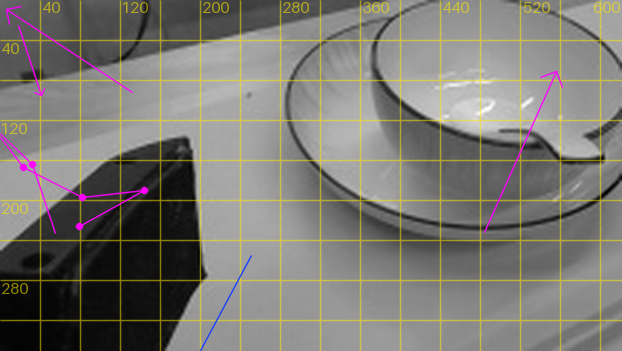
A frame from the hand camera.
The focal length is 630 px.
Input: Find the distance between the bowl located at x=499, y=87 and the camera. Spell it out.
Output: thirty-one centimetres
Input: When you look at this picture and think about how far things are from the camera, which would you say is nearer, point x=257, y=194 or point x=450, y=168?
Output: point x=450, y=168
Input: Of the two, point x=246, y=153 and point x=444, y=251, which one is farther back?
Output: point x=246, y=153
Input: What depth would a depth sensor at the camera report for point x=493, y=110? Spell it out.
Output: thirty-one centimetres
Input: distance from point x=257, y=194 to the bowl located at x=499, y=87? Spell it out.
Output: thirteen centimetres
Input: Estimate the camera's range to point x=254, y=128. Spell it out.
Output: thirty-six centimetres
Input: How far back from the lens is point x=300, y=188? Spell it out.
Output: thirty-two centimetres
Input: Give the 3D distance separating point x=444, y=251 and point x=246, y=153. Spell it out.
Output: twelve centimetres
